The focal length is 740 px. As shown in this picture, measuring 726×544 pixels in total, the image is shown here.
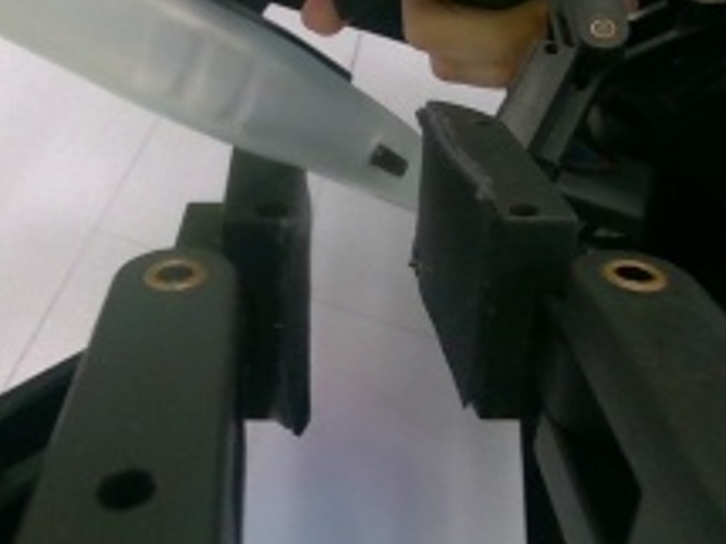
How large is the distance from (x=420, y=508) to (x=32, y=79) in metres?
0.285

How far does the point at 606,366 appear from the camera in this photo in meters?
0.071

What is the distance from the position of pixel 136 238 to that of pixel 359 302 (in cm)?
10.5

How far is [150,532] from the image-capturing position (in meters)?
0.048

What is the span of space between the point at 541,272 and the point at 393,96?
392mm

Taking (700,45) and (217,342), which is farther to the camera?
(700,45)

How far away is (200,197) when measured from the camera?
0.350 m

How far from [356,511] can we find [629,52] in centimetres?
18.8

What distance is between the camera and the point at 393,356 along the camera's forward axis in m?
0.325

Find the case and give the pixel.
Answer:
(89,18)

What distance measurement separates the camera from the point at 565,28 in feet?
0.497

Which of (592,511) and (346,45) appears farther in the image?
(346,45)

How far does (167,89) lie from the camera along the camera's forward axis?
110 millimetres

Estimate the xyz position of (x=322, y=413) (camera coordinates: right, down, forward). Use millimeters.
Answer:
(-17, 56, 294)

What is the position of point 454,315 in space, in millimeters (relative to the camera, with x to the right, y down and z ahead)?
(12, 6, 98)

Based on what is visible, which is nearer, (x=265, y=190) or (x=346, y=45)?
(x=265, y=190)

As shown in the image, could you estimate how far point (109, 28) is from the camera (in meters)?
0.108

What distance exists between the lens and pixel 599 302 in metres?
0.075
